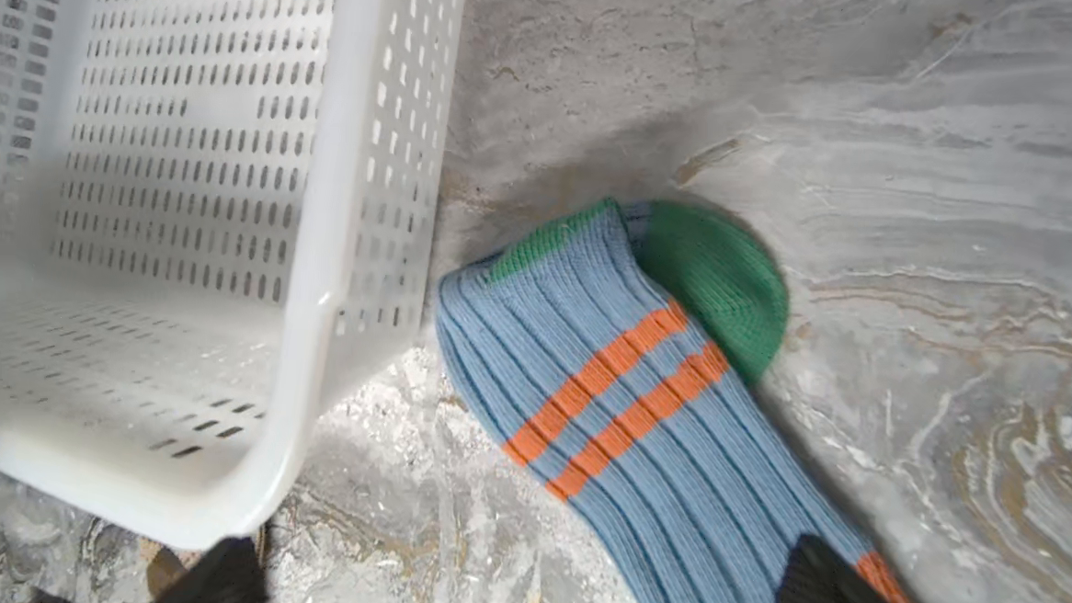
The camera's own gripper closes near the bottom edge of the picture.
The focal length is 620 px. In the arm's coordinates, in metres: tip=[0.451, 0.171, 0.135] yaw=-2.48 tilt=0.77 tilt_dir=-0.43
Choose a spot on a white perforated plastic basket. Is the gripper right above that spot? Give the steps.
White perforated plastic basket: pixel (126, 84)
Spot straight below the gripper: (675, 467)
Offset right in the image ≈ -0.293 m
Offset up in the image ≈ 0.169 m
Image right, in the arm's axes = (cos(yaw), sin(yaw)) = (cos(-2.48), sin(-2.48)) = (-0.789, -0.614)
Image up, in the arm's axes = (-sin(yaw), cos(yaw)) = (0.614, -0.789)
Move = offset right × image right + offset up × image up = -0.293 × (-0.789, -0.614) + 0.169 × (0.614, -0.789) = (0.335, 0.047) m
Goal = tip + move = (0.451, 0.171) + (0.335, 0.047) = (0.786, 0.218) m
Length of the move = √(0.335² + 0.047²) = 0.338 m
Lined up (within 0.02 m)? 0.338 ≥ 0.02, so no
